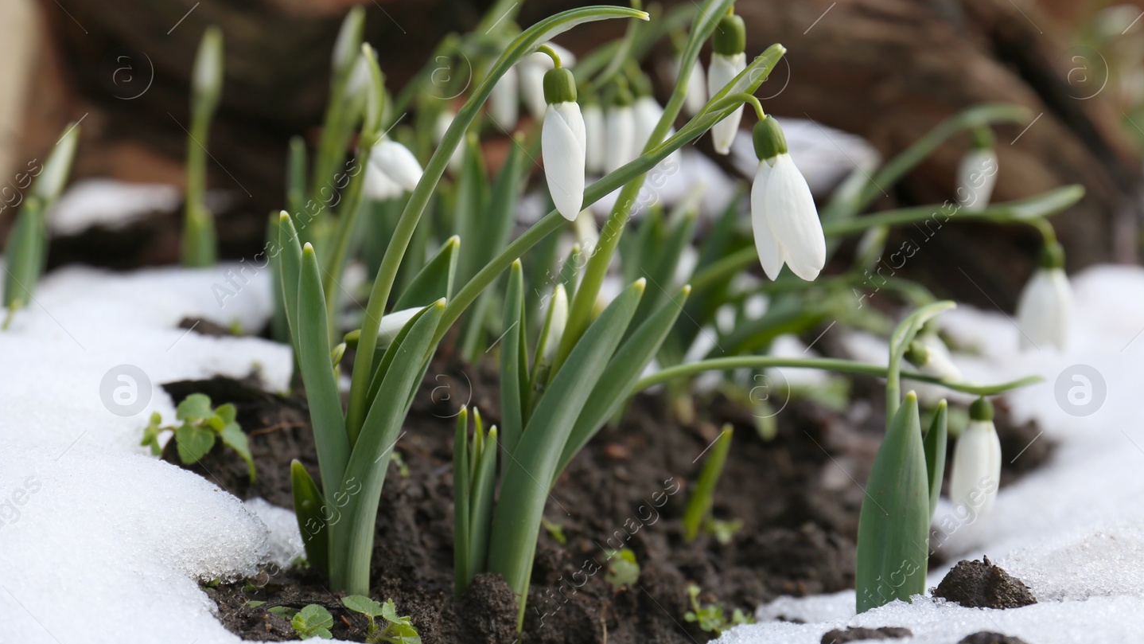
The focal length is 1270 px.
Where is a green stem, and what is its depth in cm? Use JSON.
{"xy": [818, 364], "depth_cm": 22.2}
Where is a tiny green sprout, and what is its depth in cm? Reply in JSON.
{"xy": [200, 431], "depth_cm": 23.4}
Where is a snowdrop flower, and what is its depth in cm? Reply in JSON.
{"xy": [784, 208], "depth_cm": 19.0}
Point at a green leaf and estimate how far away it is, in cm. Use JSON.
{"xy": [550, 446], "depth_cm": 21.3}
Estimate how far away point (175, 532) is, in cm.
21.0
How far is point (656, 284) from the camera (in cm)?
30.6
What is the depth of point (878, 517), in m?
0.210
